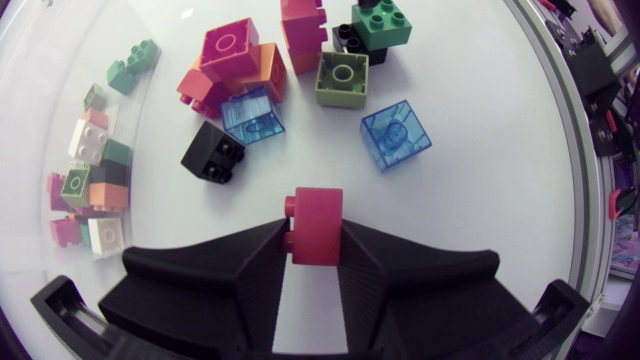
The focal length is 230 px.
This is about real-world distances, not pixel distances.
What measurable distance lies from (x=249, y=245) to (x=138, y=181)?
0.173 meters

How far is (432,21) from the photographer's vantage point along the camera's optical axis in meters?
0.159

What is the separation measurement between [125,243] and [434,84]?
11.51 inches

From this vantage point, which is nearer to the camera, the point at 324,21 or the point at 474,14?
the point at 324,21

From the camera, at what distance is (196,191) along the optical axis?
15.3 centimetres

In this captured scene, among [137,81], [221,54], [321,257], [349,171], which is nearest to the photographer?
[321,257]

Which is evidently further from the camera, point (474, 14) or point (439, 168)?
point (474, 14)

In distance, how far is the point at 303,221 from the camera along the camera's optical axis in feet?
0.292

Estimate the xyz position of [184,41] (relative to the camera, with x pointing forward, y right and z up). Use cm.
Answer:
(19.3, -13.7, 13.2)

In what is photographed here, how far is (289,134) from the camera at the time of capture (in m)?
0.152

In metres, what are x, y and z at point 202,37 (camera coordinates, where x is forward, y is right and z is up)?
(0.189, -0.111, 0.130)

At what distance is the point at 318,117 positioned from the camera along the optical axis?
0.498 feet

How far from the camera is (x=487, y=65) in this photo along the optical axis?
0.471 feet

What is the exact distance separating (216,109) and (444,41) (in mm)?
198

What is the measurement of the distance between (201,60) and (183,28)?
0.157 metres

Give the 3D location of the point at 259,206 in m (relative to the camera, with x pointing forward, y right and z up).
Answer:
(0.144, -0.034, -0.029)

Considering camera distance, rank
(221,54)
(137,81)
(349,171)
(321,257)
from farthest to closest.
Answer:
(137,81) > (349,171) > (221,54) > (321,257)

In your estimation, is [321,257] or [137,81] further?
[137,81]

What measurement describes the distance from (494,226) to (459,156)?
6.0 centimetres

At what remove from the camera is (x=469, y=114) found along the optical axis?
13.8cm

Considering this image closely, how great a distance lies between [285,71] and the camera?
15.9 centimetres

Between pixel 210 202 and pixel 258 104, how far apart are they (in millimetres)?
78

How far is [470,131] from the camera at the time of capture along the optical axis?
0.444 feet
